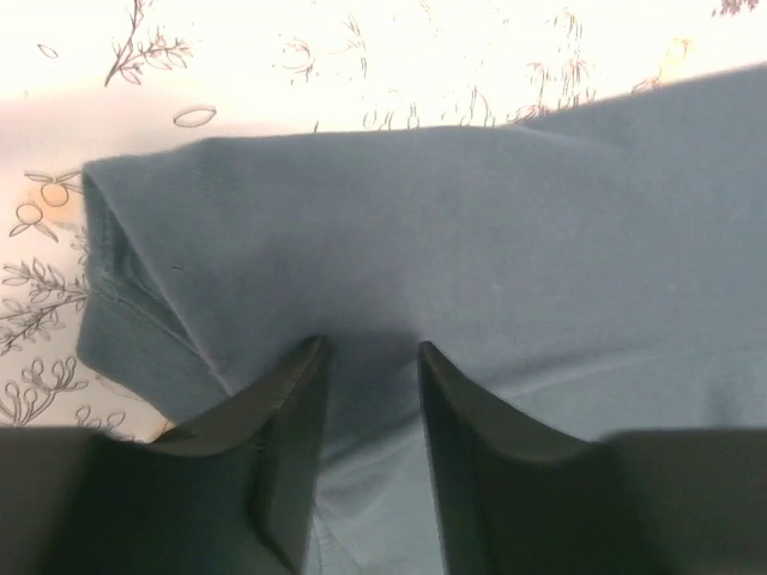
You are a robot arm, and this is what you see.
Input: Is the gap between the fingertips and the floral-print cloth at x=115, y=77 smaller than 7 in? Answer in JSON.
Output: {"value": true}
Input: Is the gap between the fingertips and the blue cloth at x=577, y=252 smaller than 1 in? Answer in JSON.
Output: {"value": false}
